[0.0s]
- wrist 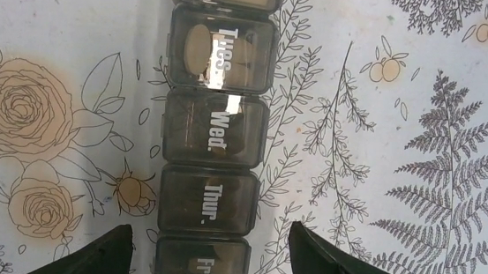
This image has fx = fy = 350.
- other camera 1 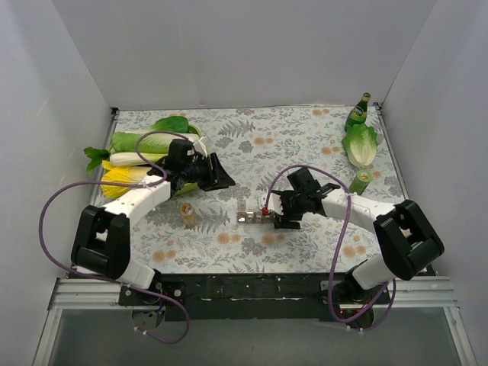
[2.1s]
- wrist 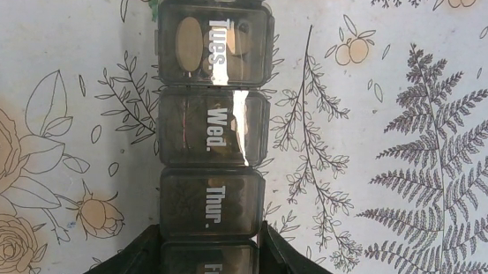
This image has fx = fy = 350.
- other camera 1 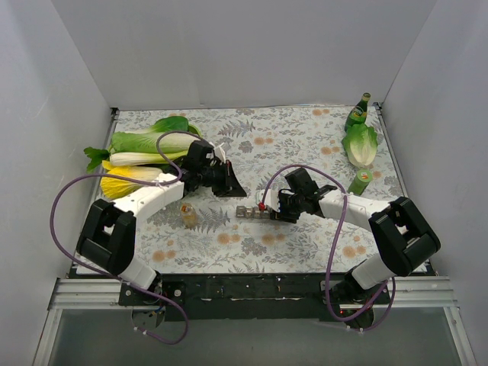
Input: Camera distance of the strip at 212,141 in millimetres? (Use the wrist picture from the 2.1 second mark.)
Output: around 124 millimeters
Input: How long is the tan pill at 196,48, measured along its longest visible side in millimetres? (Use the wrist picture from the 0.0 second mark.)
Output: around 18 millimeters
